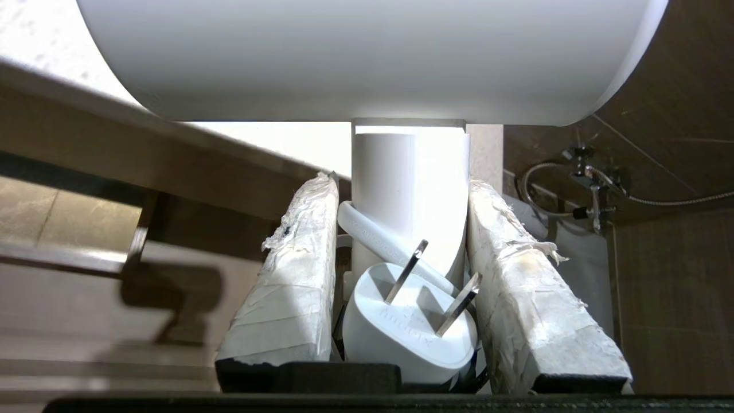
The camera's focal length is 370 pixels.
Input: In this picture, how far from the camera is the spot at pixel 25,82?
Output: 27.8 cm.
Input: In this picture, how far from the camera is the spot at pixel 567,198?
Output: 98.3 cm.
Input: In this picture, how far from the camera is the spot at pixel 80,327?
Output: 61.9 cm.
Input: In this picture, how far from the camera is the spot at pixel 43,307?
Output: 59.6 cm.
